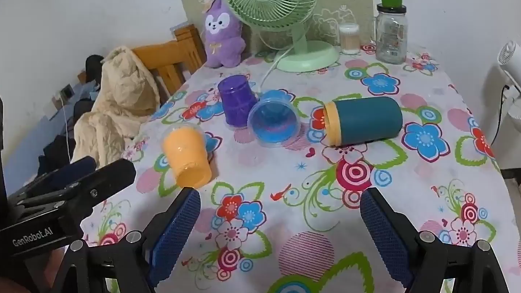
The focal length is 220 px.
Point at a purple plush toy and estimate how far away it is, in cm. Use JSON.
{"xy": [223, 42], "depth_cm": 59.5}
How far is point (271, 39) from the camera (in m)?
0.667
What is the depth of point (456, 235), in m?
0.172
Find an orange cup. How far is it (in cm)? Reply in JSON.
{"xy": [183, 145], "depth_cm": 29.6}
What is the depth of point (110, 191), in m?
0.106
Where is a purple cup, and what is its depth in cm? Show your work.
Position in the image: (237, 98)
Edge pixels: (233, 75), (245, 126)
Apparent span = √((245 - 233)² + (126 - 75)²) = 52 px
Actual span ≈ 9.1 cm
Distance = focal length × actual span / apparent span = 220 × 9.1 / 52 = 38.5 cm
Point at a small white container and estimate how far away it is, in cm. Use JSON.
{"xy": [349, 32], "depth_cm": 51.8}
